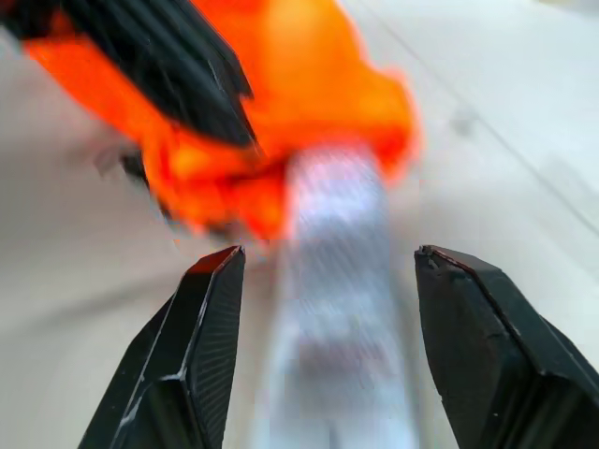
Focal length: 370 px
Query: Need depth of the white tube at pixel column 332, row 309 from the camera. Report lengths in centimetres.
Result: 12.0
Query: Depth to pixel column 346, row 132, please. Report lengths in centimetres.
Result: 14.8
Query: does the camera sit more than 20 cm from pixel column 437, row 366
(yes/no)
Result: no
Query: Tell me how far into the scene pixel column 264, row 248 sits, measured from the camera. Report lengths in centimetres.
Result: 15.9
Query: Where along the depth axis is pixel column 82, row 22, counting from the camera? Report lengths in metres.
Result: 0.103
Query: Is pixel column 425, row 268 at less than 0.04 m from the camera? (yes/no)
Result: no
